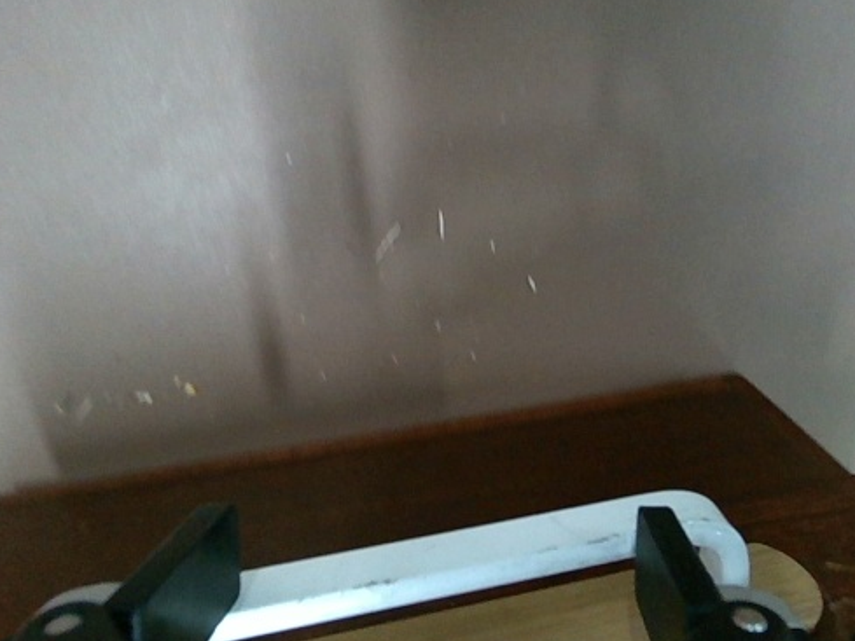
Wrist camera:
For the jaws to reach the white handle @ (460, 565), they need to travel 1 centimeter to the right, 1 centimeter down and 1 centimeter forward.
